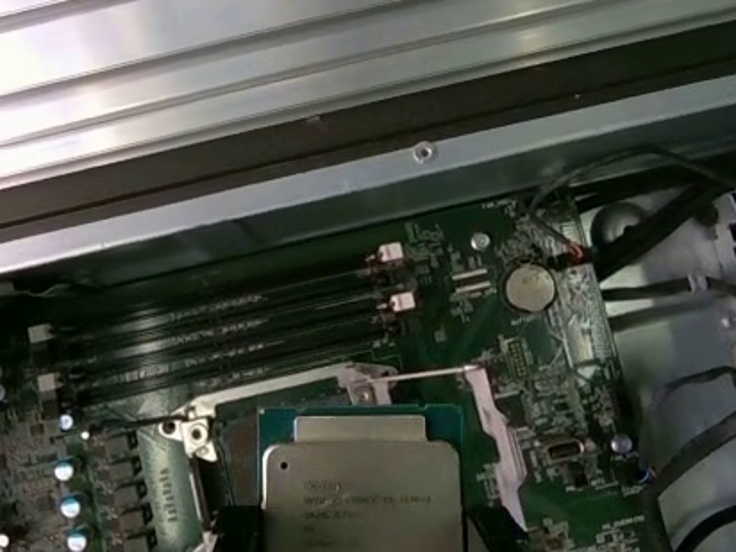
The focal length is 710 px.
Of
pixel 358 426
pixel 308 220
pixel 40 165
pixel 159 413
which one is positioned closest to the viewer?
pixel 358 426

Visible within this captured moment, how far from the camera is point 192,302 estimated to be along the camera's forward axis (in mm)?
298

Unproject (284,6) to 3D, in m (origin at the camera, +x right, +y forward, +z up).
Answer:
(-0.039, 0.327, 0.128)

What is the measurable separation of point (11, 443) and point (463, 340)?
0.644 feet

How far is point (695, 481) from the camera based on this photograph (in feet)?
1.04

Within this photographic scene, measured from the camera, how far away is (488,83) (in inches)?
6.20

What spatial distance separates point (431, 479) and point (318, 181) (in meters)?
0.07

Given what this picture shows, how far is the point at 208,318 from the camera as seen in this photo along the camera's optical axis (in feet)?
0.98

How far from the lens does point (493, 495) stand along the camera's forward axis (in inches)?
11.36

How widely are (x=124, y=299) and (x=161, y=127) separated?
84 mm

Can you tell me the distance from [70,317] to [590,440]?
22.0 centimetres

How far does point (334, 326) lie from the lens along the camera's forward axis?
0.30m

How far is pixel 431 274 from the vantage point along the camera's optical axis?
0.30 m

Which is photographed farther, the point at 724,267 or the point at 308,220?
the point at 724,267

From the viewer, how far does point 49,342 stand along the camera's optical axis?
28.4 centimetres

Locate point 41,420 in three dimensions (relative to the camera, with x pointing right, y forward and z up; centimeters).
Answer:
(-13.8, 29.3, -6.2)

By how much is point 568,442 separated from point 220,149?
0.671 ft

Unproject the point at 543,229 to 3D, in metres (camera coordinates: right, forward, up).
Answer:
(0.073, 0.300, 0.020)

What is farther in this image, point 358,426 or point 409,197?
point 409,197

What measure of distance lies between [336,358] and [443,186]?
3.55 inches

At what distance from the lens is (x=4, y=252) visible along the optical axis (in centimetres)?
15.1

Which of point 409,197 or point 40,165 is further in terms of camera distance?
point 40,165

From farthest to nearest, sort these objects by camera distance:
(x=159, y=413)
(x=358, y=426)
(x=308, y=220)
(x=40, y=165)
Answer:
(x=40, y=165)
(x=159, y=413)
(x=308, y=220)
(x=358, y=426)
